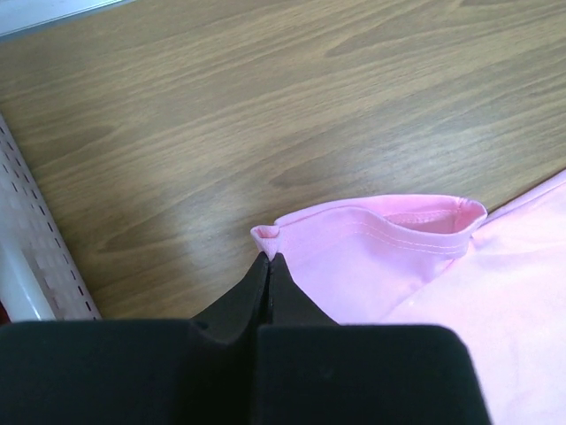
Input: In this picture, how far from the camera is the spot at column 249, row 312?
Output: About 8 cm.
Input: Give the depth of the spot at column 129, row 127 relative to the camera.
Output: About 22 cm.
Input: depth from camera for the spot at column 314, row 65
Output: About 23 cm.
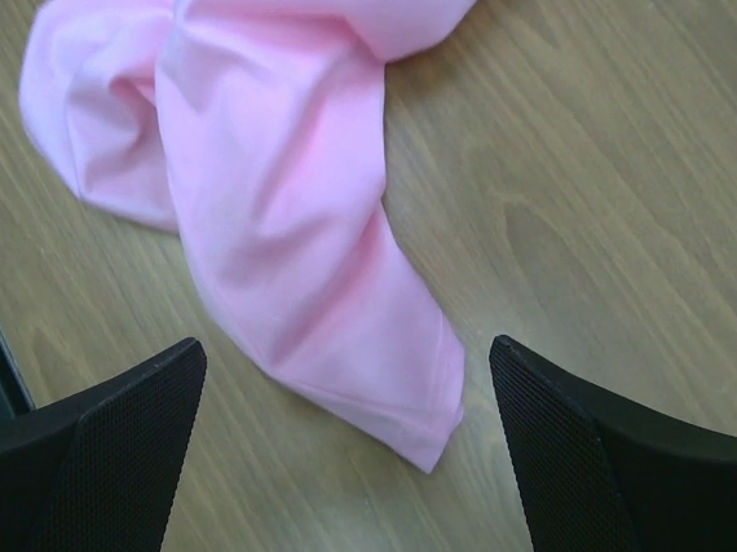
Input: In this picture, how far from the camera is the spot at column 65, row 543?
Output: About 8 cm.
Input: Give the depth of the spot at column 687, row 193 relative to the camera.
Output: About 25 cm.
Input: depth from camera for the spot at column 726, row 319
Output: About 24 cm.
